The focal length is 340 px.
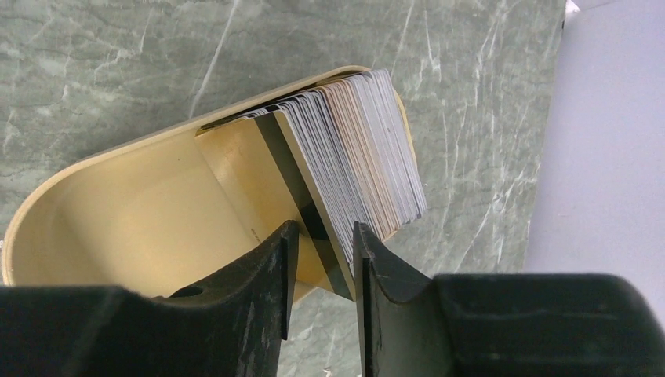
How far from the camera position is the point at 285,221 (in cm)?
15.2

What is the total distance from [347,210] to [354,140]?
1.27 inches

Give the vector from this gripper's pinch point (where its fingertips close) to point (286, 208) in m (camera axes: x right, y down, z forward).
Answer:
(-0.019, -0.008, 0.013)

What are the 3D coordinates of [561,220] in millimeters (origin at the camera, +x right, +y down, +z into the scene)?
(285, 43, 430)

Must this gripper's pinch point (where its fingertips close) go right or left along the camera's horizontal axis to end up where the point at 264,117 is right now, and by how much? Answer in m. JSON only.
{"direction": "left", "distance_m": 0.025}

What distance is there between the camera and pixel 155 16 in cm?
15.9

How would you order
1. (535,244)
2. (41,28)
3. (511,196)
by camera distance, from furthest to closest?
(535,244), (511,196), (41,28)

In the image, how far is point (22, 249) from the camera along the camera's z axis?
132 millimetres

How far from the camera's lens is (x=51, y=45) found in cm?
13.9

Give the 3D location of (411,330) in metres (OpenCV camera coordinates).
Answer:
(0.010, 0.020, 0.047)

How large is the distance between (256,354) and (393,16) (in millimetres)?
241

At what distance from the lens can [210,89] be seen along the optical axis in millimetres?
178

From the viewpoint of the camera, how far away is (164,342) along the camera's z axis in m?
0.042

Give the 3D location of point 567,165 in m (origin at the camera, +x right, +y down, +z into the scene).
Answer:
(0.291, -0.027, 0.430)

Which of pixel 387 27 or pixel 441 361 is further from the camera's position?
pixel 387 27

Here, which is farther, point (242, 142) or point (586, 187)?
point (586, 187)

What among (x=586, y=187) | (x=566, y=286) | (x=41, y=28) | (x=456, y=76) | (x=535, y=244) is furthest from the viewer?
(x=535, y=244)

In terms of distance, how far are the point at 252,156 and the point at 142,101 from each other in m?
0.060

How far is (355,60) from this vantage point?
23.0cm

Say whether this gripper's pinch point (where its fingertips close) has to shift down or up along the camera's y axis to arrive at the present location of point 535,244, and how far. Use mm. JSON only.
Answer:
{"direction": "down", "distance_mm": 59}

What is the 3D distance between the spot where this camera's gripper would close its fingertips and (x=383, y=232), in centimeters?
3.9

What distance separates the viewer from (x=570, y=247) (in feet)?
1.381

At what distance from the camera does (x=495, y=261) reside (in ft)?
1.212

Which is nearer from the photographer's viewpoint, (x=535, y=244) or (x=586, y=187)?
(x=586, y=187)

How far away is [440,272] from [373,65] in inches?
8.01

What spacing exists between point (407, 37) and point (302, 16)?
0.091 meters
